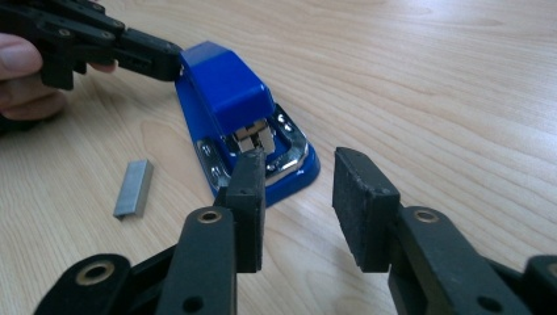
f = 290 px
Prompt: How wide is the grey staple strip, for grasping purposes?
Response: 1.4cm

Prompt: How far away from the viewer does the blue stapler sit?
A. 16.2cm
B. 24.2cm
C. 10.9cm
Response: C.

